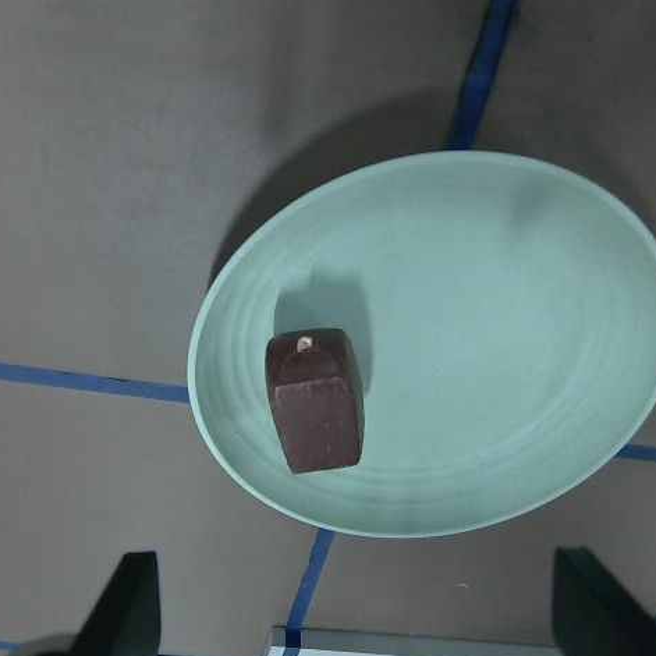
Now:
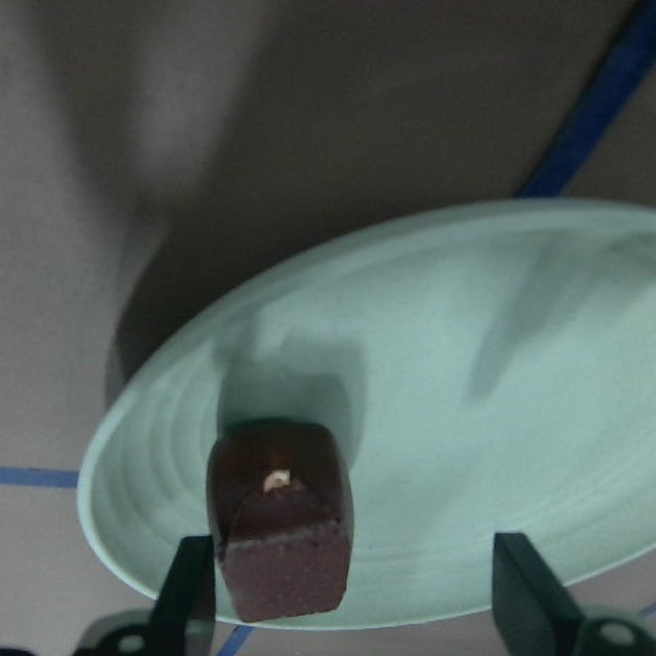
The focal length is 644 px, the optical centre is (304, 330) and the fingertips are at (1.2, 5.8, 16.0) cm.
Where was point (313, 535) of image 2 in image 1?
[329, 381]
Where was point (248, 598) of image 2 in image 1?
[293, 441]
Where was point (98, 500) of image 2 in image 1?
[199, 379]
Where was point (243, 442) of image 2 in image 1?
[287, 335]
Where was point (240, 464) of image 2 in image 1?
[285, 343]
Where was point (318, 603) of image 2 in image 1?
[339, 451]
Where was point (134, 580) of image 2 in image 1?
[225, 462]
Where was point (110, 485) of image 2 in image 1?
[207, 373]
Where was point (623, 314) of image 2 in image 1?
[534, 249]
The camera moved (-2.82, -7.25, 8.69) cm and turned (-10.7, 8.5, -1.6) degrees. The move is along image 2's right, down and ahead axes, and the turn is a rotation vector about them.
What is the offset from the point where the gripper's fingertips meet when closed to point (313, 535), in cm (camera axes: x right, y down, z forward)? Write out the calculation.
In image 1: (329, 381)
Lens distortion: small
Without the rotation = (329, 381) rotated by (10.7, -8.5, 1.6) degrees = (233, 259)
Disparity in y = 259 - 535 = -276 px
Pixels from centre = 259 - 330 = -71 px
Depth = (focal length * move down - pixels from centre * move ahead) / disparity = (644 * (-7.25) - (-71) * 8.69) / (-276) = (-4669 - (-616.99)) / (-276) = -4052.01 / (-276) = 14.7 cm
Right of the camera = (x - centre x) * depth / focal length = (313 - 304) * 14.7 / 644 = 0.2 cm
Down from the camera = (y - centre y) * depth / focal length = (535 - 330) * 14.7 / 644 = 4.7 cm
Offset = (right, down, depth) - fingertips = (0.2, 4.7, 14.7) - (1.2, 5.8, 16.0) = (-1.0, -1.1, -1.3) cm
Would closing now pinch that exact spot? maybe
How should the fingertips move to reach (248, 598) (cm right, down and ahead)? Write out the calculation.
In image 1: (293, 441)
Lens distortion: small
Without the rotation = (293, 441) rotated by (10.7, -8.5, 1.6) degrees = (196, 318)
Disparity in y = 318 - 598 = -280 px
Pixels from centre = 318 - 330 = -12 px
Depth = (focal length * move down - pixels from centre * move ahead) / disparity = (644 * (-7.25) - (-12) * 8.69) / (-280) = (-4669 - (-104.28)) / (-280) = -4564.72 / (-280) = 16.3 cm
Right of the camera = (x - centre x) * depth / focal length = (248 - 304) * 16.3 / 644 = -1.4 cm
Down from the camera = (y - centre y) * depth / focal length = (598 - 330) * 16.3 / 644 = 6.8 cm
Offset = (right, down, depth) - fingertips = (-1.4, 6.8, 16.3) - (1.2, 5.8, 16.0) = (-2.6, 1.0, 0.3) cm
Would closing now pinch that exact spot? maybe
